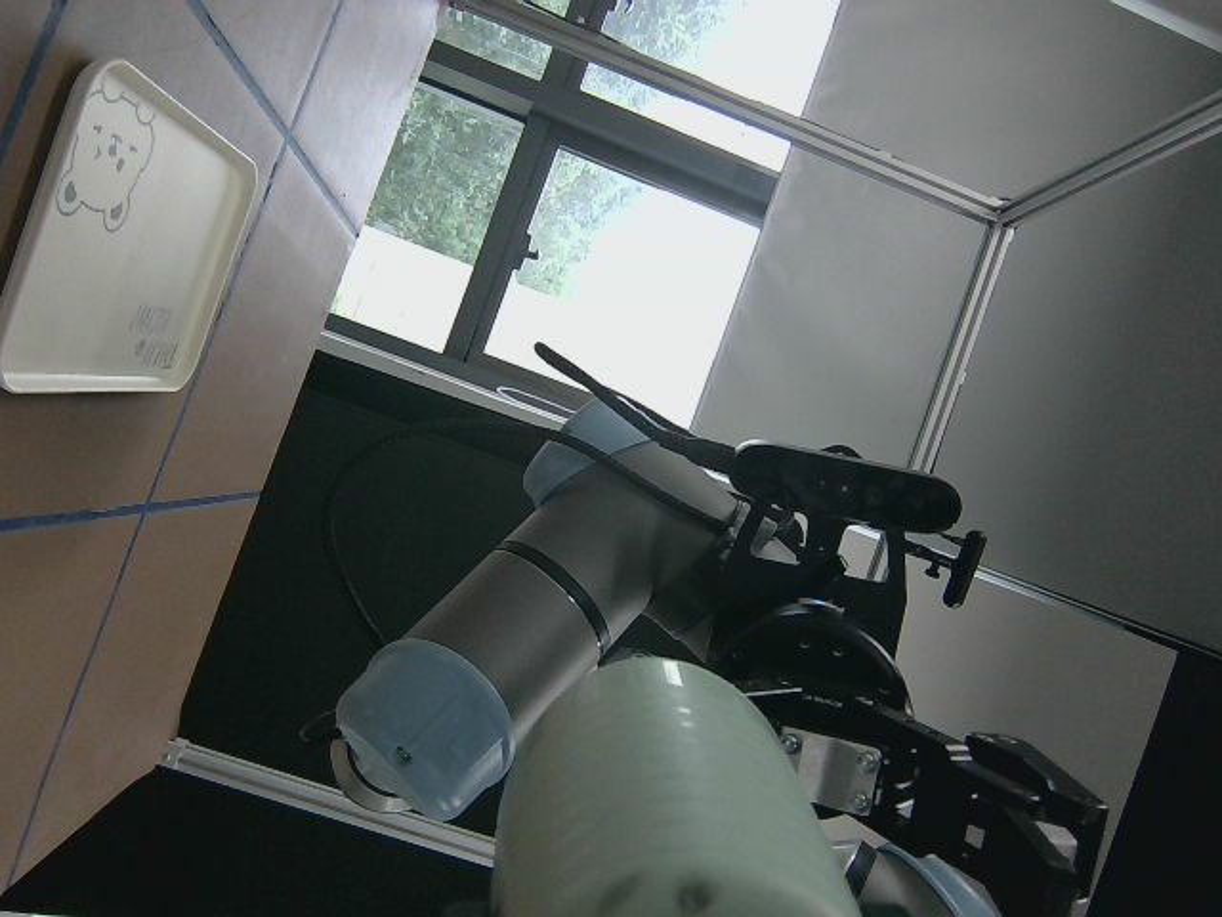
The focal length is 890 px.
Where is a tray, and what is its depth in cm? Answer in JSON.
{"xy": [128, 243], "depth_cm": 66.1}
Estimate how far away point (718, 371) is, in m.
2.371
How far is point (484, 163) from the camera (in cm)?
273.0
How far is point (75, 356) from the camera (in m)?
0.641
